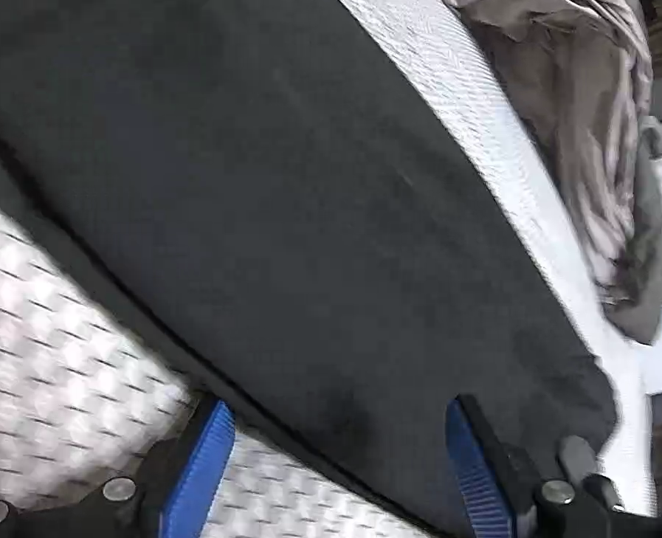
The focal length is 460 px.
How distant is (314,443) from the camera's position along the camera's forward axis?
0.599ft

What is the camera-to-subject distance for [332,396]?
197mm

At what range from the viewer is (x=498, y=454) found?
4.51 inches

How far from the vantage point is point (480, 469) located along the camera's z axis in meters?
0.115

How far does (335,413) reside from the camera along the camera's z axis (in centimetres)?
19.5
